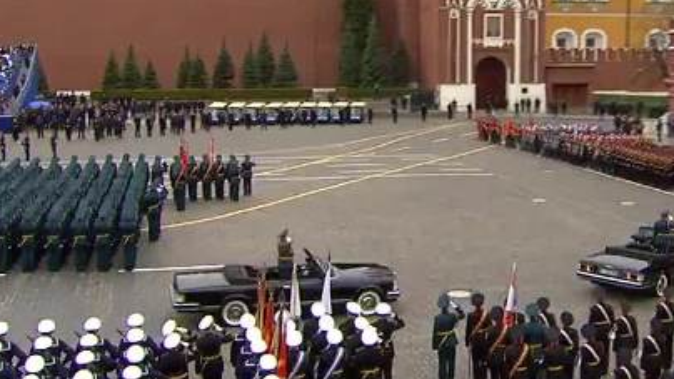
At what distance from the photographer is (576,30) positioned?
2501 inches

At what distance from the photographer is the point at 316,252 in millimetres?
19145

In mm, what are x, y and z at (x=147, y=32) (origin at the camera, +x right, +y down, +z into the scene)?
(-10913, -9130, 57506)

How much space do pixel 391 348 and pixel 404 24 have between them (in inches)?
2013

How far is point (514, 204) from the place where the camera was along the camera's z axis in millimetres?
24760

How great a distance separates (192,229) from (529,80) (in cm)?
3960

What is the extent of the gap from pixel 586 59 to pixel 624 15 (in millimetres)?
6344

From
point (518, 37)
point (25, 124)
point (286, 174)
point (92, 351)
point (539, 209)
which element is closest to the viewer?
point (92, 351)

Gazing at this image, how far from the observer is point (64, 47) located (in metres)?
56.4

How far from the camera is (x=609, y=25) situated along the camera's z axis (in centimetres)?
6376

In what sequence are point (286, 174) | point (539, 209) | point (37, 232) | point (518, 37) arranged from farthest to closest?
point (518, 37) → point (286, 174) → point (539, 209) → point (37, 232)

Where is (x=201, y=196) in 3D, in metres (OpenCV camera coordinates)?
(-3.62, 0.16, 26.79)

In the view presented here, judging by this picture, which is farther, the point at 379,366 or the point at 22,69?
the point at 22,69

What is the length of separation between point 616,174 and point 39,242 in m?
19.2

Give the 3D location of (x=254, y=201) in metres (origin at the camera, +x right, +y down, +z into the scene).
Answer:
(-2.09, 0.29, 25.45)

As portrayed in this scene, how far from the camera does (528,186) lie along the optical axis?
28134mm

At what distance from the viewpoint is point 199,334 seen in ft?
35.8

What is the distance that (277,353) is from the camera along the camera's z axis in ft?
34.2

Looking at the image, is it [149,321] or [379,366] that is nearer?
[379,366]

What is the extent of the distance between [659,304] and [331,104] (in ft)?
132

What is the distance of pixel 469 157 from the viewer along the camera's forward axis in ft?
117

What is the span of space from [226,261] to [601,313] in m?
8.62

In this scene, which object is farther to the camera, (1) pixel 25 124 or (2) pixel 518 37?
(2) pixel 518 37
